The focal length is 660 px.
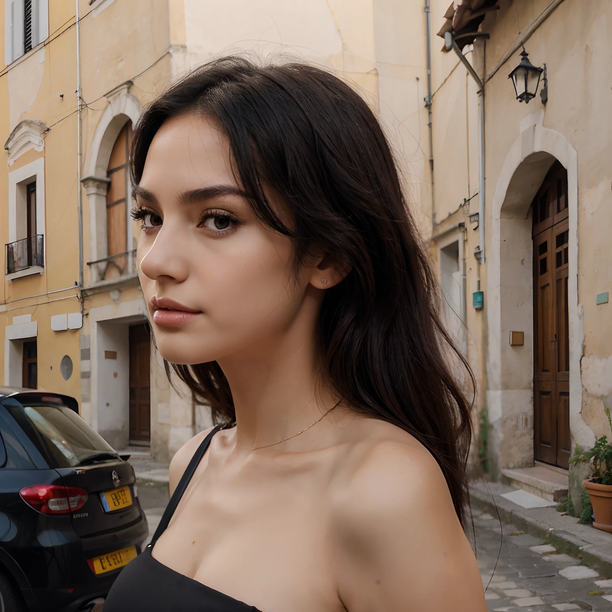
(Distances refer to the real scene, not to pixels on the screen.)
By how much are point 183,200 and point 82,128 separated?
1262 centimetres

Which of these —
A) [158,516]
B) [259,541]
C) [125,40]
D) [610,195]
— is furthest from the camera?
[125,40]

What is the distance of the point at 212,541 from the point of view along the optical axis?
118 centimetres

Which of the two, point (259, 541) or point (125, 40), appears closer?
point (259, 541)

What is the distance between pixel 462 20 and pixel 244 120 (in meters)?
7.07

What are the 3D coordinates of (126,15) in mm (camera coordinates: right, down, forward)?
(-3102, -5024, 11461)

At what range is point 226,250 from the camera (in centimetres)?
107

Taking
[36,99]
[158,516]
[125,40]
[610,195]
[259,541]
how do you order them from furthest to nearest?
1. [36,99]
2. [125,40]
3. [158,516]
4. [610,195]
5. [259,541]

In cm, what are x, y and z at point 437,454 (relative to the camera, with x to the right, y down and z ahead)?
(22, 25, 113)

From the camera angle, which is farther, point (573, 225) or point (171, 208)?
point (573, 225)

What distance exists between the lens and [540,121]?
6.37m

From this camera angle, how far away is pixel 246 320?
109 cm

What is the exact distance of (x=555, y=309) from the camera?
6.84 metres

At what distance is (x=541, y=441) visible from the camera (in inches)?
283

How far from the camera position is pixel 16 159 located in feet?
47.3

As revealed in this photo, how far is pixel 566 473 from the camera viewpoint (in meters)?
6.51

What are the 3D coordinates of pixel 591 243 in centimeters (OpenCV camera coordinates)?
(235, -52, 546)

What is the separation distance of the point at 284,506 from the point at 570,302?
17.1 ft

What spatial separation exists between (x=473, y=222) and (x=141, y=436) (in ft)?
24.4

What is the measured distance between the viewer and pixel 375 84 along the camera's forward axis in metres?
11.6

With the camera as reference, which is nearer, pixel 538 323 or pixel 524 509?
pixel 524 509

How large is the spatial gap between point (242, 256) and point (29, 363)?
14.7 m

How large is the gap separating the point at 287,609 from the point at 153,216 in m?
0.70
